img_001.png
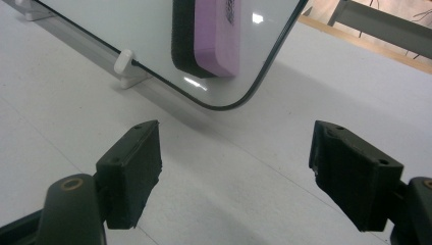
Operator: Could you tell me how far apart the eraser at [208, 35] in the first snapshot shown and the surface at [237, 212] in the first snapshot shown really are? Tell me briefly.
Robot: Somewhere around 11.4 cm.
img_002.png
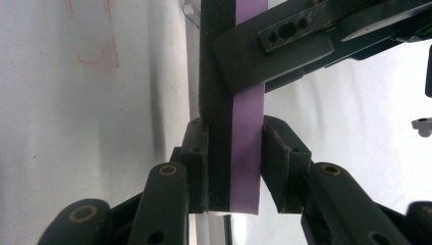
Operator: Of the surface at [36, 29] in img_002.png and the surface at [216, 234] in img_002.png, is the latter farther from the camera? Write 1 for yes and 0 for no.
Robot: 1
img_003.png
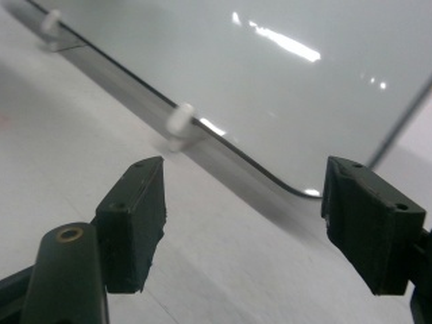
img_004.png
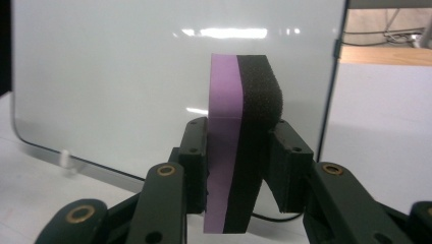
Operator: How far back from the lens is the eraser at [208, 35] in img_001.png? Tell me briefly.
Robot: 11.9 cm from the camera.
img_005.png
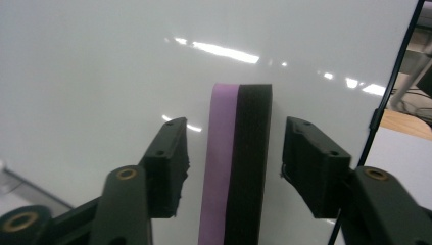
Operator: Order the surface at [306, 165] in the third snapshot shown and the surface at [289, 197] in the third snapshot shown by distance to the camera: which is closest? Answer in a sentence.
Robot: Pretty sure it's the surface at [306, 165] in the third snapshot shown.
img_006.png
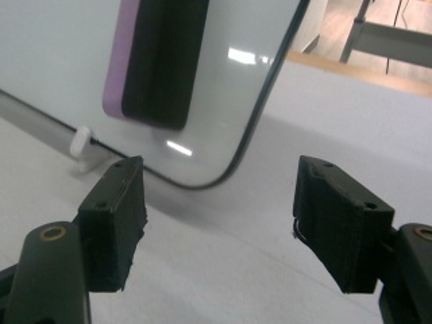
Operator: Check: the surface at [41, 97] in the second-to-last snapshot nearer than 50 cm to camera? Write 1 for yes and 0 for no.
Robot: 1
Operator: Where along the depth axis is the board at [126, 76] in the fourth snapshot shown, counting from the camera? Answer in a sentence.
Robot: The depth is 23.2 cm.
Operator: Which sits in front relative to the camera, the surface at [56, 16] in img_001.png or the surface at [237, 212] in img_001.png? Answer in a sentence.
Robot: That would be the surface at [237, 212] in img_001.png.
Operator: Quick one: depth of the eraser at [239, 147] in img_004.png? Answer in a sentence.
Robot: The eraser at [239, 147] in img_004.png sits about 9.6 cm away.
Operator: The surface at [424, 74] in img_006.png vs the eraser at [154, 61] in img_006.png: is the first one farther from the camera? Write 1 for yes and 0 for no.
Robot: 1
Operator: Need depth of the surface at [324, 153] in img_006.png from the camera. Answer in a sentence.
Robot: It's about 26.7 cm away.
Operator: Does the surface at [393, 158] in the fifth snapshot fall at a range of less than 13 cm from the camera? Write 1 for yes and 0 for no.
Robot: 0
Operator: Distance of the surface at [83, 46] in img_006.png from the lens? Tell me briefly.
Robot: 22.1 cm, roughly.
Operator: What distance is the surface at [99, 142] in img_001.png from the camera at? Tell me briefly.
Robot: Roughly 17.0 cm from the viewpoint.
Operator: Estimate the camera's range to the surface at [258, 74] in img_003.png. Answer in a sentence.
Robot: That's 18.4 cm.
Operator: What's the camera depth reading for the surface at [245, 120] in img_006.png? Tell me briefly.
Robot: Approximately 17.6 cm.
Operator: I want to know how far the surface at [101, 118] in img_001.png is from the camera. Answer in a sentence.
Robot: The camera is 18.5 cm from the surface at [101, 118] in img_001.png.
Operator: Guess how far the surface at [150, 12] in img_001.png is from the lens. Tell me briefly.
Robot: About 19.1 cm.
